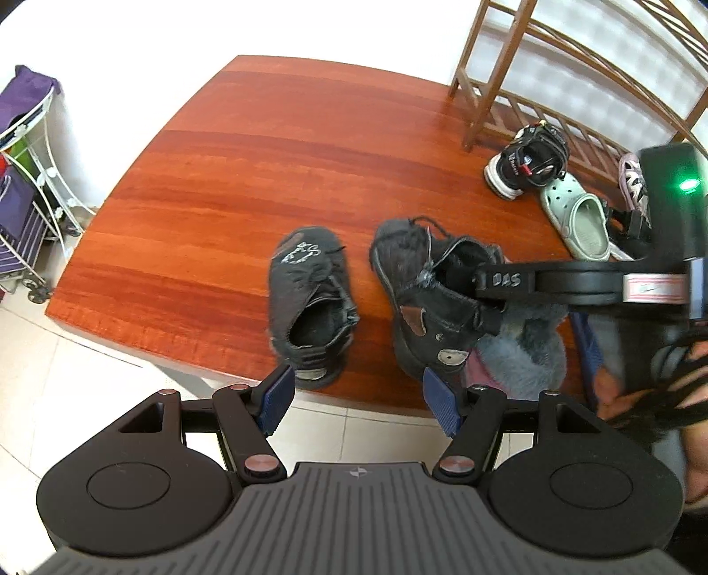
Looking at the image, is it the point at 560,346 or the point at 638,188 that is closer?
the point at 560,346

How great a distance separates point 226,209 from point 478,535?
0.402 meters

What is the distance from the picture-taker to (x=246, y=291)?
323 millimetres

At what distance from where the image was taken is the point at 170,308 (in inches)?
11.76

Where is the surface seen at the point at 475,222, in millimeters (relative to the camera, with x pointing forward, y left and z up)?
(425, -152, 94)

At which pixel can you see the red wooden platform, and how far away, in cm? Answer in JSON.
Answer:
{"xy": [266, 168], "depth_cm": 41.5}

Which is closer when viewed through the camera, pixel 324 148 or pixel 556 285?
pixel 556 285

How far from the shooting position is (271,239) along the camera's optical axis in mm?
359

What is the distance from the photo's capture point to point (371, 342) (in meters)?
0.318

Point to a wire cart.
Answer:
[27, 177]

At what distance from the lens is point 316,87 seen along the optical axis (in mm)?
549

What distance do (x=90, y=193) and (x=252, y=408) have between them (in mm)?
1511

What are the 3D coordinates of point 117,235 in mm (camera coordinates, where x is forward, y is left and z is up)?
(328, 303, 71)

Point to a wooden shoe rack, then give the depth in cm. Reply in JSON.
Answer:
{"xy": [487, 89], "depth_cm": 41.1}

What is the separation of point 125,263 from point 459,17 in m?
0.744

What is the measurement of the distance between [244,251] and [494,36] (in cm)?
67.2

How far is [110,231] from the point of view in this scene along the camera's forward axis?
0.329 m

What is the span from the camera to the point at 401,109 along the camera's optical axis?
1.791ft

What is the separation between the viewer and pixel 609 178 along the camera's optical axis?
0.501m

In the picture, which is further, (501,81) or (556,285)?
(501,81)
